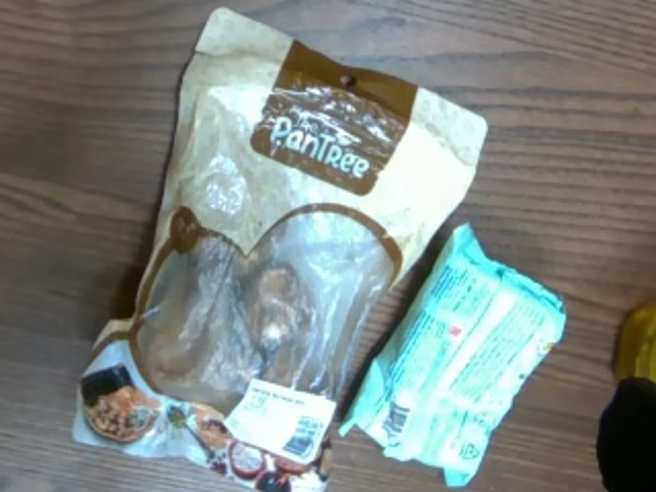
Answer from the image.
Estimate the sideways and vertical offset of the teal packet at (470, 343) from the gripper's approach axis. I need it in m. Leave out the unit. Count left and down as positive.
(-0.116, 0.152)

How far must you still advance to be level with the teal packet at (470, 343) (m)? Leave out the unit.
0.198

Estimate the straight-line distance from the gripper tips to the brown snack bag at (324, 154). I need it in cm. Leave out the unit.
25.0

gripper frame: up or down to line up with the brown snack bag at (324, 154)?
down

